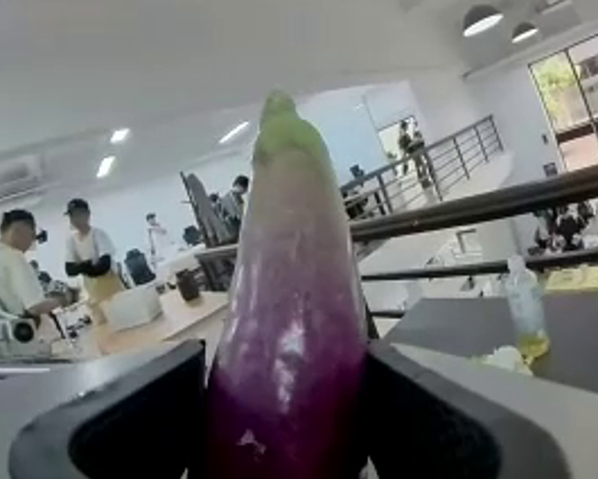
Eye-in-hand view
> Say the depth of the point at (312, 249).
Approximately 10.7 cm.
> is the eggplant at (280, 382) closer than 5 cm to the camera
no
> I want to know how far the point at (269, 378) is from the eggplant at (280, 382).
Close to 0.4 cm.
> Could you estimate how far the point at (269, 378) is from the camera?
It's roughly 10.1 cm from the lens.
